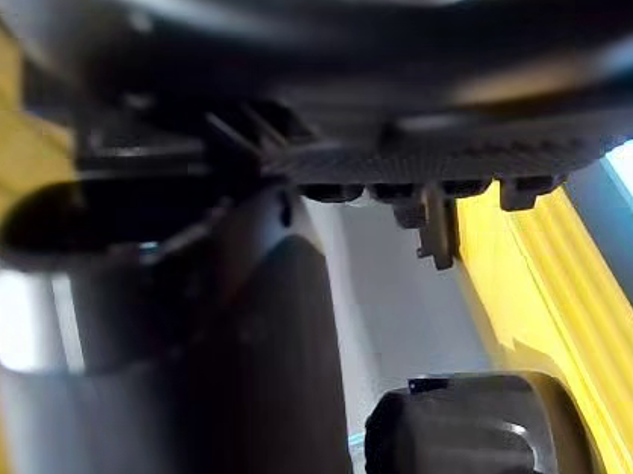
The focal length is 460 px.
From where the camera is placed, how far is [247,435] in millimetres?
60

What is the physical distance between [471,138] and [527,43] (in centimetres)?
1.4

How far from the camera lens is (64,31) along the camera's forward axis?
0.057 meters

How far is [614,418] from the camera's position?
0.751 ft

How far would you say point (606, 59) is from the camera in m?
0.049

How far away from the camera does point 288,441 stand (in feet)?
0.217

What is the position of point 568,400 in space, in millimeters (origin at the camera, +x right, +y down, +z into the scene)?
(190, 124, 310)

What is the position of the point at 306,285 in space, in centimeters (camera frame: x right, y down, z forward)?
(-0.2, 0.8, 7.1)

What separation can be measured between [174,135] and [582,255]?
0.940ft

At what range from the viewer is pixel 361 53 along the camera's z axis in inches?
2.08

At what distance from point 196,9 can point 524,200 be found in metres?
0.082

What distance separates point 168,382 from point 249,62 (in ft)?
0.121

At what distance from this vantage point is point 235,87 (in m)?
0.057

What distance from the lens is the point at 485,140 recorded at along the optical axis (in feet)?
0.198

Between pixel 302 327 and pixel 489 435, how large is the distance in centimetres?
32.8

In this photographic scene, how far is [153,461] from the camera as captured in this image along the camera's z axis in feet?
0.175

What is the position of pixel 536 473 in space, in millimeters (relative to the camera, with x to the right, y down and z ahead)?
(162, 176, 302)
